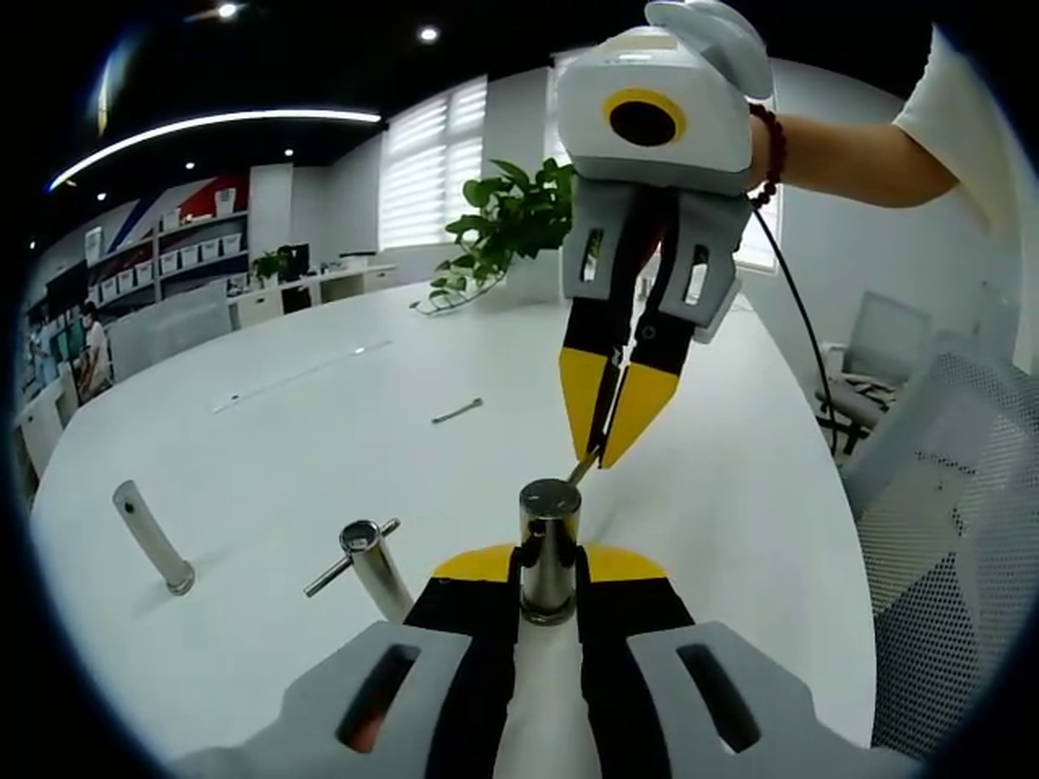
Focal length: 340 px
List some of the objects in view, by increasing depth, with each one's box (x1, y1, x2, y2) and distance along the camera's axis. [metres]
- green potted plant: [412, 159, 573, 313], 0.665 m
- window blind: [734, 94, 784, 273], 1.803 m
- green potted plant: [252, 252, 286, 287], 2.199 m
- window blind: [545, 49, 588, 166], 2.202 m
- window blind: [378, 78, 487, 248], 2.818 m

